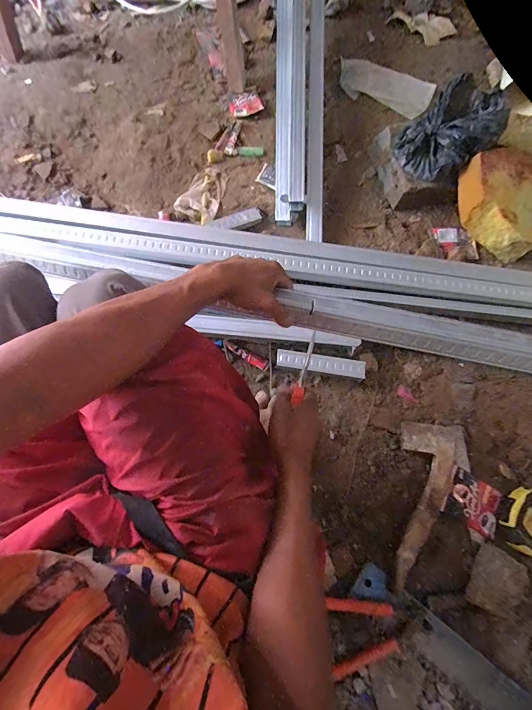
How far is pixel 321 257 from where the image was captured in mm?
718

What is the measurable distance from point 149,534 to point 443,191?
91.2cm

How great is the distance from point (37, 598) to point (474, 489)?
2.206 ft

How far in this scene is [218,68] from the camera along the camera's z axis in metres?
0.989

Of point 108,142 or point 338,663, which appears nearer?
point 338,663

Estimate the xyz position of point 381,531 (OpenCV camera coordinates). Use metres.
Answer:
(0.205, 0.313, 0.619)

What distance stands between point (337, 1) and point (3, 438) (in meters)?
1.450

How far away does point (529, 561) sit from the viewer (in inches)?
22.71

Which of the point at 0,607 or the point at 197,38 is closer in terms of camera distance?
the point at 0,607

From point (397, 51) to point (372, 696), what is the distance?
59.68 inches

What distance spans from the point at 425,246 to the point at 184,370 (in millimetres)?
648

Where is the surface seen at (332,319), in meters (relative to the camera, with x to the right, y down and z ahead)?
(0.087, -0.047, 0.457)

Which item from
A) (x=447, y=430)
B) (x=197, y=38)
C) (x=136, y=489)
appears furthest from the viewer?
(x=197, y=38)

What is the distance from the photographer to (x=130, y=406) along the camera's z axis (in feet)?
1.163

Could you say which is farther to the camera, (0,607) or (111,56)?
(111,56)

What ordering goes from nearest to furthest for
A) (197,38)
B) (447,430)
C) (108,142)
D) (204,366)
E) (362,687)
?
(204,366) < (362,687) < (447,430) < (108,142) < (197,38)

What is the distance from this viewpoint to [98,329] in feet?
0.987

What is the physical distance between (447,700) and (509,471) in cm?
37.5

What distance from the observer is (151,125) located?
2.952 ft

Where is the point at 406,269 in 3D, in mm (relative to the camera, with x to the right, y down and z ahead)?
(285, -172, 708)

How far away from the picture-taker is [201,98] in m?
0.957

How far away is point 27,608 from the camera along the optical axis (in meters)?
0.225

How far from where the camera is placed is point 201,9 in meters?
1.028
